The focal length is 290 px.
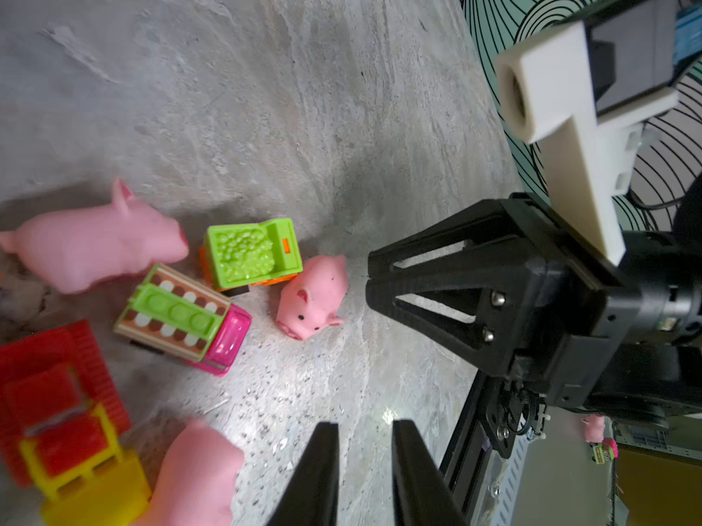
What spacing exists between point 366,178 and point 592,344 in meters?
0.172

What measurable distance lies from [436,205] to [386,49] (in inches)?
5.60

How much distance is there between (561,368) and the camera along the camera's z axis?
126mm

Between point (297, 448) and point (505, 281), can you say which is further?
point (297, 448)

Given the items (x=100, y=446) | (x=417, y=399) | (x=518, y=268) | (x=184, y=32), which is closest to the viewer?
(x=100, y=446)

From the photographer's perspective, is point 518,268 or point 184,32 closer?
point 518,268

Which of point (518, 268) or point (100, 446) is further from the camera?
point (518, 268)

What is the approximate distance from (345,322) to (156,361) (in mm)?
105

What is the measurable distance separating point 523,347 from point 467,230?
6.3cm

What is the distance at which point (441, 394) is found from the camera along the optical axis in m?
0.255

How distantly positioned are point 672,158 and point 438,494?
586mm

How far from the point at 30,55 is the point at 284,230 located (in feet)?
0.365

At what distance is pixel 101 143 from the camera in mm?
130

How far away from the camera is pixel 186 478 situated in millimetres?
112

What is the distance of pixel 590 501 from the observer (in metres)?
0.476

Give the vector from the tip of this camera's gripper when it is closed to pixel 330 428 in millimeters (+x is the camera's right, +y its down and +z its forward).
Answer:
(-11, -5, -6)

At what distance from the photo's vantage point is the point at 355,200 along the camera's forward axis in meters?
0.221

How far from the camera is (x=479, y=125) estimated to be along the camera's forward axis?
0.389 m

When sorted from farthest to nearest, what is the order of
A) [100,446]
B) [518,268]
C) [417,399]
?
[417,399]
[518,268]
[100,446]

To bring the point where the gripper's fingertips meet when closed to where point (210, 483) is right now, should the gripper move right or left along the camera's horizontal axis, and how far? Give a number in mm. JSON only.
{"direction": "left", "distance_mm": 58}

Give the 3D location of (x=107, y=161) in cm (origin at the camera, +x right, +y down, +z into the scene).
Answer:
(-10.2, -4.0, 13.0)

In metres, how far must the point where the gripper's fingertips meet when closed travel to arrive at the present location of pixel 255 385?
0.082

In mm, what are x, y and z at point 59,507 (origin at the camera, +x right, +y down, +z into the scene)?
(-89, 70, 94)

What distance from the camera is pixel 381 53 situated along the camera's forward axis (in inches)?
10.58

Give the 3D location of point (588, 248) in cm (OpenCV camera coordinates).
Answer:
(10.3, -0.6, 12.3)

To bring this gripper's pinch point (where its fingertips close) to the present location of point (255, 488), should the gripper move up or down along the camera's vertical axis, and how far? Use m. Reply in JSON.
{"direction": "down", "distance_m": 0.054}

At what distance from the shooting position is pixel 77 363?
0.098m
